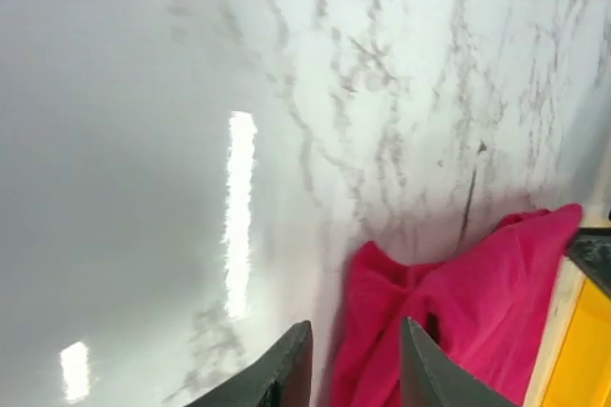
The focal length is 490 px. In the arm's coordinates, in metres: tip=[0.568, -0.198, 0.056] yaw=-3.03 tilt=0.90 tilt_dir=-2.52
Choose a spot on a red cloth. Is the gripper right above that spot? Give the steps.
Red cloth: pixel (489, 296)
Going straight down, the gripper lands at: (273, 287)
Offset right in the picture ≈ 0.076 m
Offset up in the picture ≈ -0.021 m
Picture right, in the arm's axes = (cos(yaw), sin(yaw)) = (cos(-3.03), sin(-3.03)) = (-0.994, -0.111)
Picture up, in the arm's axes = (-sin(yaw), cos(yaw)) = (0.111, -0.994)
Move = offset right * picture right + offset up * picture up = 0.076 * (-0.994, -0.111) + (-0.021) * (0.111, -0.994) = (-0.078, 0.012) m
Target = tip + move = (0.568, -0.198) + (-0.078, 0.012) = (0.490, -0.186) m
Length of the move = sqrt((-0.078)^2 + 0.012^2) = 0.079 m
Lined up (within 0.02 m)? 0.079 >= 0.02, so no
